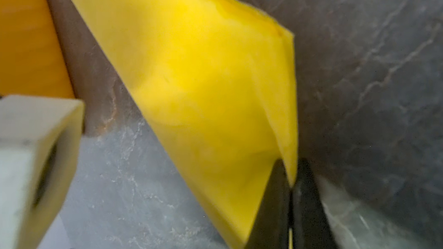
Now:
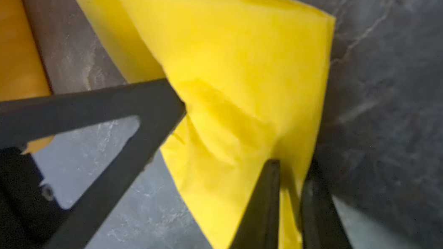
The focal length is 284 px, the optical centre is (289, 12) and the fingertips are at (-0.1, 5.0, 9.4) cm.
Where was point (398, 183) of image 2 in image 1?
out of view
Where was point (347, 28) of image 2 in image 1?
[388, 51]
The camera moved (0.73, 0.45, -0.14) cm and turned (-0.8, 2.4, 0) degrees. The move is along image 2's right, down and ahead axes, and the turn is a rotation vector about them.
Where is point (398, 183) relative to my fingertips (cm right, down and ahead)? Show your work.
Same point in image 1: out of view, so can't triangulate
Estimated depth ≈ 8.0 cm
Right of the camera ≈ 3.1 cm
Down from the camera ≈ 4.5 cm
From the fingertips = (right, down, depth) - fingertips = (3.1, 4.5, 8.0) - (-0.1, 5.0, 9.4) = (3.2, -0.5, -1.4) cm
Is that point where the fingertips would close? maybe
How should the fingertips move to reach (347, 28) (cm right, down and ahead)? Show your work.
Same point in image 1: (388, 51)
Lens distortion: small
Corrected for the turn = (388, 51) rotated by (0.8, -2.4, 0) degrees = (375, 46)
Shift in x = 375 - 347 = 28 px
Pixels from centre = 375 - 289 = 86 px
Depth = (focal length * move right - pixels from centre * move ahead) / shift = (284 * 0.73 - 86 * (-0.14)) / 28 = (207.32 - (-12.04)) / 28 = 219.36 / 28 = 7.8 cm
Right of the camera = (x - centre x) * depth / focal length = (347 - 289) * 7.8 / 284 = 1.6 cm
Down from the camera = (y - centre y) * depth / focal length = (28 - 12) * 7.8 / 284 = 0.4 cm
From the fingertips = (right, down, depth) - fingertips = (1.6, 0.4, 7.8) - (-0.1, 5.0, 9.4) = (1.7, -4.6, -1.6) cm
Is that point where the fingertips would close? no
